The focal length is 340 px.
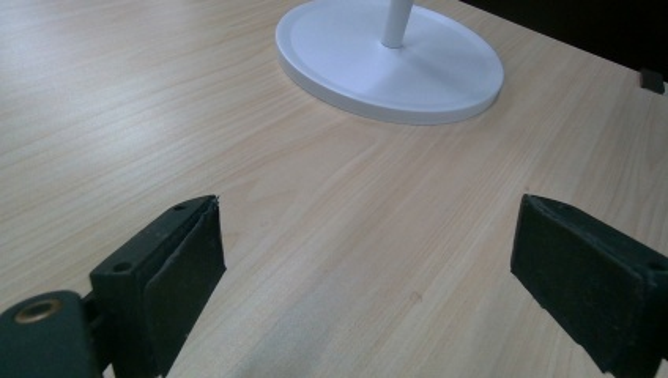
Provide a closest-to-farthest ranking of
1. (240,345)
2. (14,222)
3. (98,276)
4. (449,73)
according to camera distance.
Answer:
1. (98,276)
2. (240,345)
3. (14,222)
4. (449,73)

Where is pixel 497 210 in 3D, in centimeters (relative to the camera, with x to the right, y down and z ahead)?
(10.1, 1.3, 21.1)

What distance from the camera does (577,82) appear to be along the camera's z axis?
33.6 cm

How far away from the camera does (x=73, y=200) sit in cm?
17.7

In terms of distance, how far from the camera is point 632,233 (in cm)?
21.3

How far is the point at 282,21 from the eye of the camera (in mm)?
314

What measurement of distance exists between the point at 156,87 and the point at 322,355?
21.6cm

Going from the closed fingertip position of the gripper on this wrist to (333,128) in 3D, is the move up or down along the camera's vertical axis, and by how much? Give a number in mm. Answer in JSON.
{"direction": "up", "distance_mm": 50}

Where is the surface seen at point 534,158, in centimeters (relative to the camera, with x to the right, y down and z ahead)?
(14.8, -2.3, 25.0)

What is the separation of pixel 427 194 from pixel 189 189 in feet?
0.459

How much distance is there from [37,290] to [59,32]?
0.782 feet

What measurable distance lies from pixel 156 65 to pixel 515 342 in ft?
0.980

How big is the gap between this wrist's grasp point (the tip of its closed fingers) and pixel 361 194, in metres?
0.091

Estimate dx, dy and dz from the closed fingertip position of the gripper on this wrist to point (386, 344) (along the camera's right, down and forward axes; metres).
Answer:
(0.013, 0.060, 0.036)

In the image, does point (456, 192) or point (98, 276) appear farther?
point (456, 192)

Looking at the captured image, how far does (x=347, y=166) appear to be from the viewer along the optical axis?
0.219 m

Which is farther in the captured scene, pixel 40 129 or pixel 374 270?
pixel 40 129

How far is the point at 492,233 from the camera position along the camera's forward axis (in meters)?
0.198

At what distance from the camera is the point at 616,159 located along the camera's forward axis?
0.262 meters

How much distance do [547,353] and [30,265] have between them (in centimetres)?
23.7

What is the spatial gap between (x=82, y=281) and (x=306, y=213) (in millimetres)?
108

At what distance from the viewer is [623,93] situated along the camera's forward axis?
0.335 m

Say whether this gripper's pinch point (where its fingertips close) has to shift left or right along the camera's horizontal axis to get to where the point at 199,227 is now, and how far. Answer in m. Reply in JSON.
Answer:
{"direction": "left", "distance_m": 0.042}

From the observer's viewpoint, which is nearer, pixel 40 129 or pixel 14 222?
pixel 14 222

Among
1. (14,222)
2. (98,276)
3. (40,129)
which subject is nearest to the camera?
(98,276)

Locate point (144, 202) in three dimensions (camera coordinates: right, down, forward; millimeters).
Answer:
(-101, 7, 182)

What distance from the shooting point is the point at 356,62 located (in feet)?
0.936
